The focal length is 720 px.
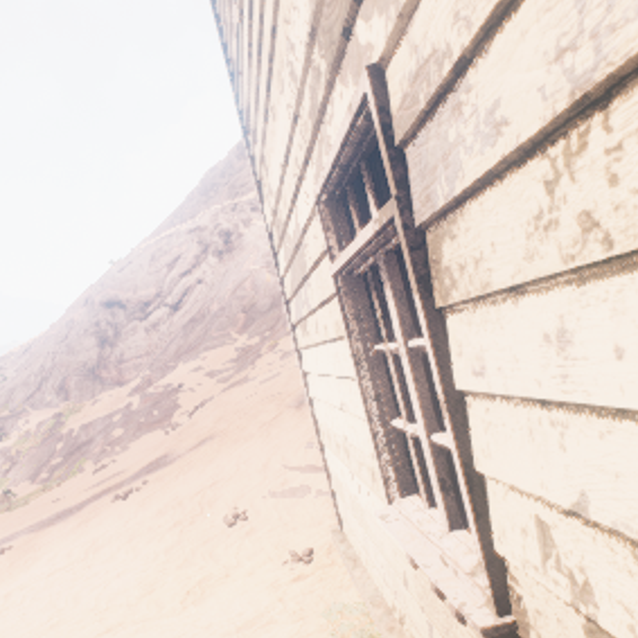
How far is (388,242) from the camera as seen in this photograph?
8.04ft

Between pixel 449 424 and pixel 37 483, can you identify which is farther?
pixel 37 483

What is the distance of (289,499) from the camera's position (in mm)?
11332

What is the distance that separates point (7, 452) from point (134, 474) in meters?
14.6

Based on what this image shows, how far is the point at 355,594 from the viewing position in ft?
25.4

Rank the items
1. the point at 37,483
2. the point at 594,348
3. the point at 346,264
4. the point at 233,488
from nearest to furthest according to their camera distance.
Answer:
the point at 594,348
the point at 346,264
the point at 233,488
the point at 37,483

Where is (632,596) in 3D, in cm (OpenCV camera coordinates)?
(50, 46, 124)

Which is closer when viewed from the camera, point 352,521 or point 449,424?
point 449,424

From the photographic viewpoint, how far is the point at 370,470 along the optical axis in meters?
3.87

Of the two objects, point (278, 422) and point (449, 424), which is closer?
point (449, 424)

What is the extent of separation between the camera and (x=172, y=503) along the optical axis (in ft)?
39.3

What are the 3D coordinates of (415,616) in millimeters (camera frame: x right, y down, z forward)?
(447, 1459, 3507)

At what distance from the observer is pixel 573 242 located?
116 cm

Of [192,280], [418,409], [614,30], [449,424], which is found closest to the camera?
[614,30]

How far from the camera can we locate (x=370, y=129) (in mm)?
2353

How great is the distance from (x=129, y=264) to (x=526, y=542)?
121ft

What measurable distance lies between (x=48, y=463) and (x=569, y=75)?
84.0ft

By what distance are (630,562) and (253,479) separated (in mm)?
11315

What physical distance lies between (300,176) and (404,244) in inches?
77.7

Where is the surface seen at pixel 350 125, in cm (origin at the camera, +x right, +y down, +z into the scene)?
(7, -58, 230)

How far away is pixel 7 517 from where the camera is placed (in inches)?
705

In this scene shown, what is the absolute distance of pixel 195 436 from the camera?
1630 centimetres

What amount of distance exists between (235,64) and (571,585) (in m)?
5.20
